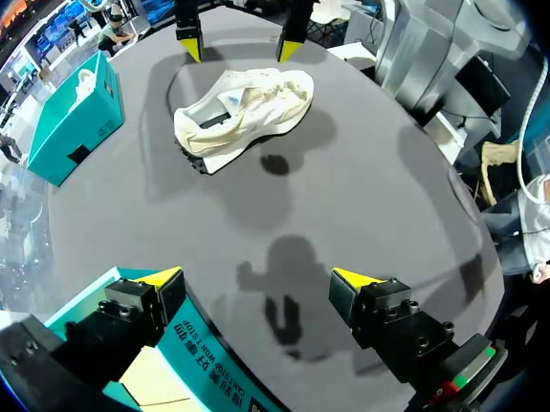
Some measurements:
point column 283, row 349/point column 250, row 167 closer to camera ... point column 283, row 349
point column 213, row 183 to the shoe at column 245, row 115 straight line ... 0.127 meters
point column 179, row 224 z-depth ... 0.311 meters
